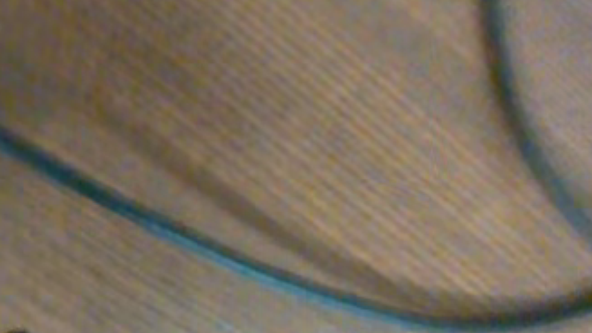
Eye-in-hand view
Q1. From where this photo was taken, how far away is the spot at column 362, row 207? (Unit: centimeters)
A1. 14.8

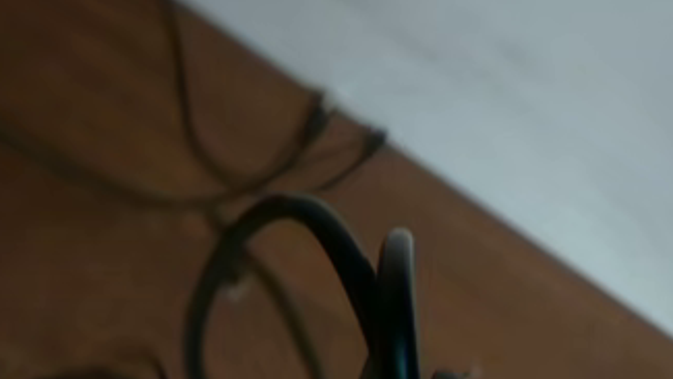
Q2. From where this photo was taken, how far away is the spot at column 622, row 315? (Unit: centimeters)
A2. 61.5

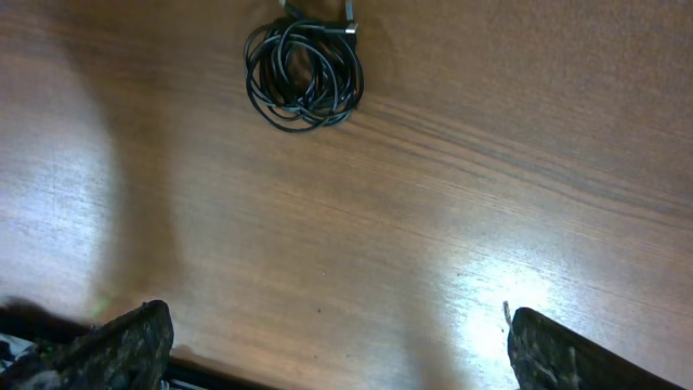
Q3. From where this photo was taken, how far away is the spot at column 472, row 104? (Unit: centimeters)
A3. 27.7

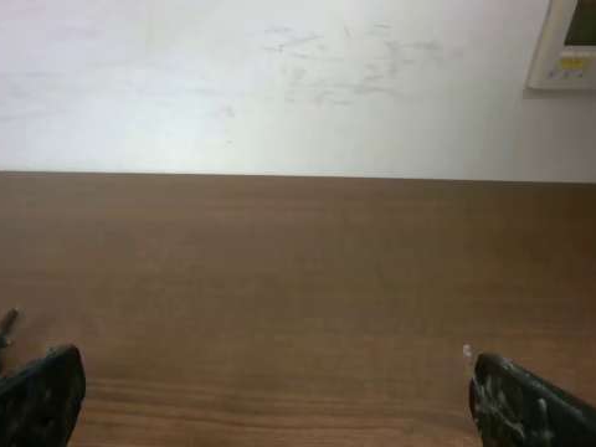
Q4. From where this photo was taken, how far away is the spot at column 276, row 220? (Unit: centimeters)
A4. 50.4

